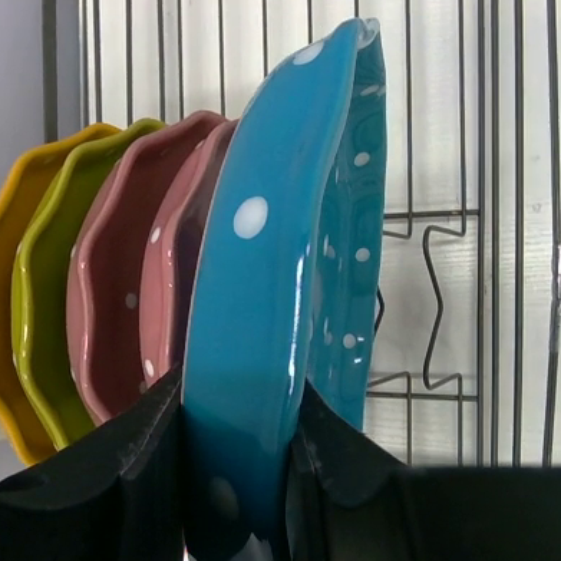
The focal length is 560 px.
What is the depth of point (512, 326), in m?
0.34
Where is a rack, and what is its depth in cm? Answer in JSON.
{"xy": [184, 36], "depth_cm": 40.0}
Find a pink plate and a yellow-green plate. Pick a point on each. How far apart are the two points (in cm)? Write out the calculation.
Pink plate: pixel (174, 244), depth ~ 20.0 cm
Yellow-green plate: pixel (43, 253), depth ~ 23.0 cm
Difference in the image plane ~ 5.8 cm
Depth difference = 23.0 - 20.0 = 3.0 cm
Distance = sqrt(difference in the image plane**2 + depth difference**2) = sqrt(5.8**2 + 3.0**2) = 6.5 cm
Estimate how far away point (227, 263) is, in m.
0.10
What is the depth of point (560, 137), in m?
0.32
